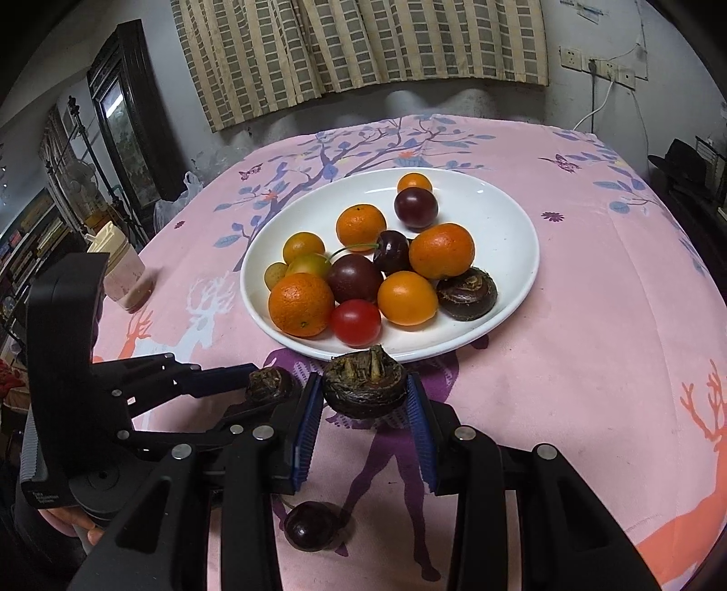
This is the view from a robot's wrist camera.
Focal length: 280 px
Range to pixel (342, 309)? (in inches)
6.8 inches
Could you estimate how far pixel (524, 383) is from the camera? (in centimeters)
14.9 centimeters
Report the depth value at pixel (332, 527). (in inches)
4.3 inches
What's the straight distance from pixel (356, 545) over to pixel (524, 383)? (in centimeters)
13.7 centimeters
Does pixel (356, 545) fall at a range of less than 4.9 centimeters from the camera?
nope
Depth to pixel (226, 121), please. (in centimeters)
96.1 centimeters
